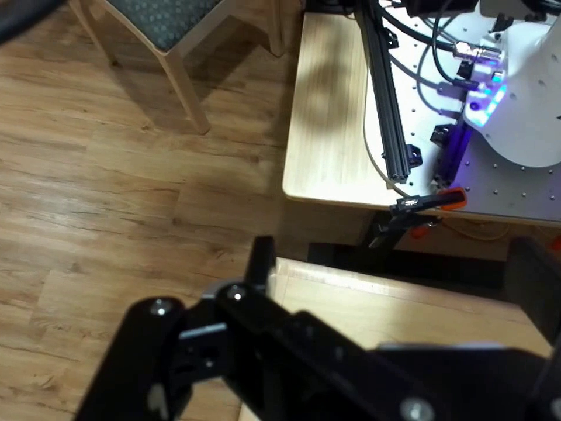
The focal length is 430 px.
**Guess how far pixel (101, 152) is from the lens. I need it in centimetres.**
163 cm

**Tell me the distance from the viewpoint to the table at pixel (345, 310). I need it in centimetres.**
57 cm

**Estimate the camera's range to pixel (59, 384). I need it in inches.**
53 in

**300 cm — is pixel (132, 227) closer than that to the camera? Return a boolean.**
True

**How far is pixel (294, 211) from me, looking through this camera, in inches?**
58 in

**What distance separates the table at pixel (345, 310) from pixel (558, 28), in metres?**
0.41 m

